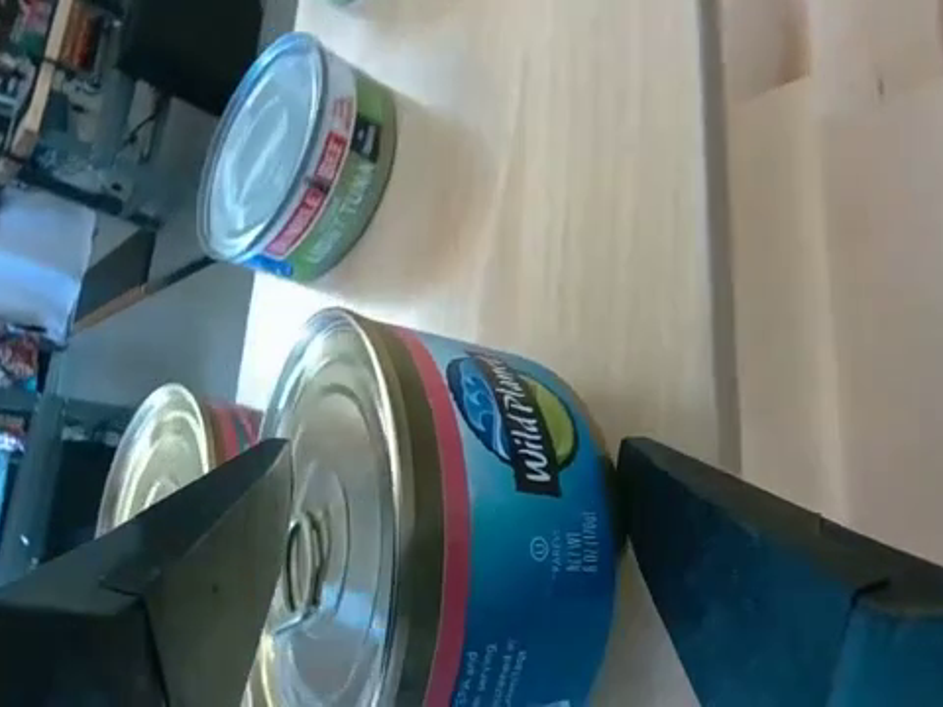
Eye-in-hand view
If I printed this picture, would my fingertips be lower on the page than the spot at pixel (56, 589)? no
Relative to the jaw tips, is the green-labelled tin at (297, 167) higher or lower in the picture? higher
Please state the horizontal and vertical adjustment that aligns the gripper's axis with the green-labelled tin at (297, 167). left 4.5 cm; up 4.3 cm
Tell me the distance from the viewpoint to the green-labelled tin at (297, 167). about 20.5 cm
